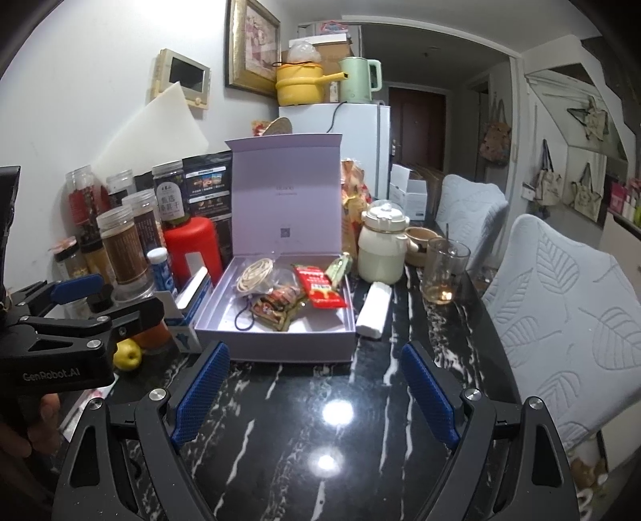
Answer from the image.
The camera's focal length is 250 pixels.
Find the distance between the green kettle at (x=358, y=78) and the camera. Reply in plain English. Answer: 83.6 centimeters from the camera.
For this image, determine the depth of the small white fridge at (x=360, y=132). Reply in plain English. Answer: Approximately 95.4 centimeters.
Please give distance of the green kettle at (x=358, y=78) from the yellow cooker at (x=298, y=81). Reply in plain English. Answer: About 26.6 centimeters, straight-line.
